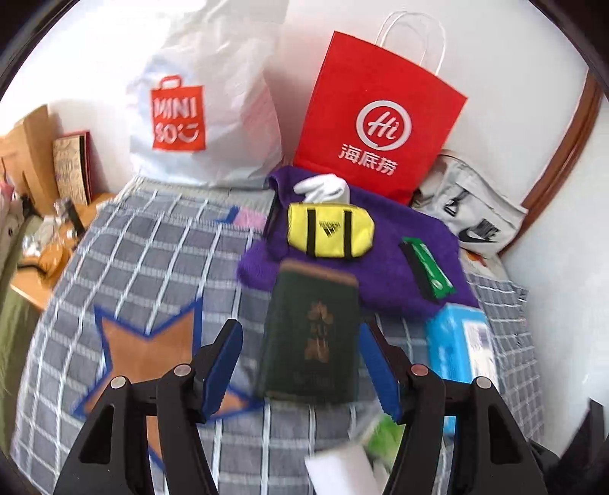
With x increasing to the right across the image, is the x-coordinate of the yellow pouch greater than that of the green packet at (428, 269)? no
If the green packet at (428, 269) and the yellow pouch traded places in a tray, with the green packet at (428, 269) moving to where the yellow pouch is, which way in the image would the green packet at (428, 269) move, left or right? left
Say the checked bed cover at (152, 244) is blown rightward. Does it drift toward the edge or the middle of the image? the middle
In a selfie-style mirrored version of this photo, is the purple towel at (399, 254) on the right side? no
